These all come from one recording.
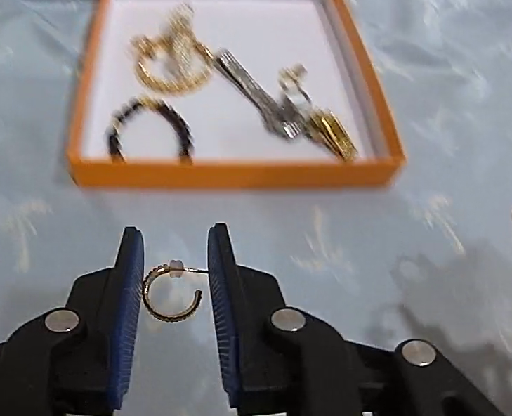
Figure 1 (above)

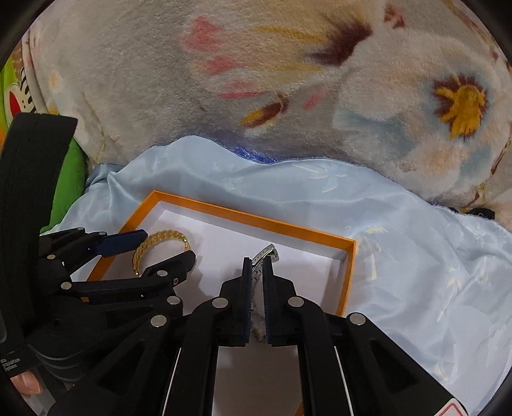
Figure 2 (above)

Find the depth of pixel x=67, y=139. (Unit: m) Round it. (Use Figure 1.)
0.27

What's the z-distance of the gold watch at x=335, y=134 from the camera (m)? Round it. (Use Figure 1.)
0.29

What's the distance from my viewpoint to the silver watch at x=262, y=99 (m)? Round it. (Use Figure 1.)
0.30

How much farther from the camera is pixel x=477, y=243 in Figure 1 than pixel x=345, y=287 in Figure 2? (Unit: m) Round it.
0.16

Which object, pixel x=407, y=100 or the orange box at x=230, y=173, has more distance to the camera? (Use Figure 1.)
pixel x=407, y=100

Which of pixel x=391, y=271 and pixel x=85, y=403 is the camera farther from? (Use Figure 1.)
pixel x=391, y=271

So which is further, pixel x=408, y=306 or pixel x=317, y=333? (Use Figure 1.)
pixel x=408, y=306

